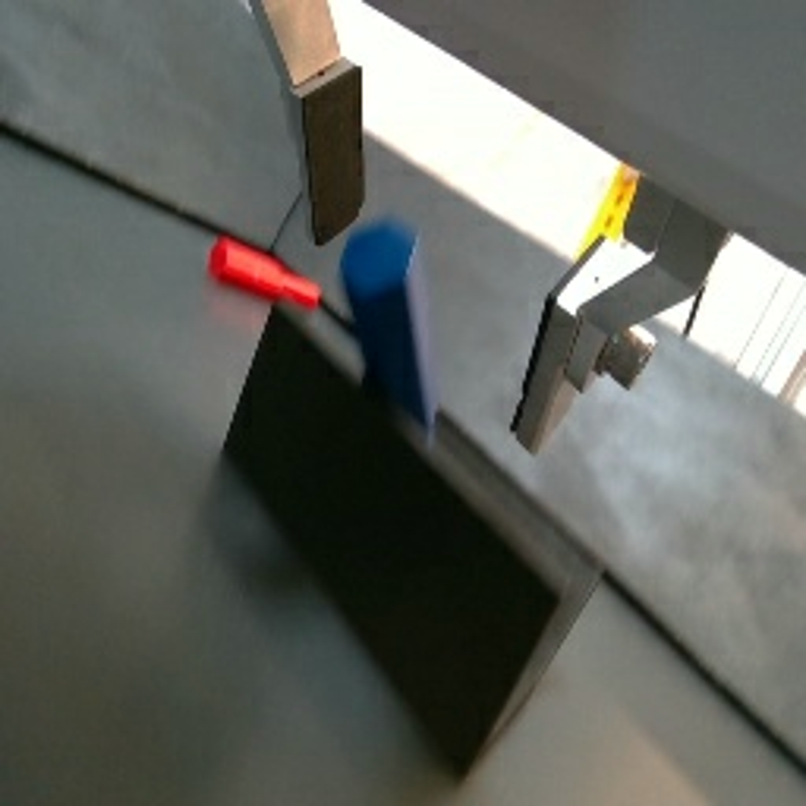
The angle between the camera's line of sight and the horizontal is 13 degrees.
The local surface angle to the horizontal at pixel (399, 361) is 60 degrees.
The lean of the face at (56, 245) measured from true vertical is 90 degrees.
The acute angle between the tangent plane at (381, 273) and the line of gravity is 35 degrees.
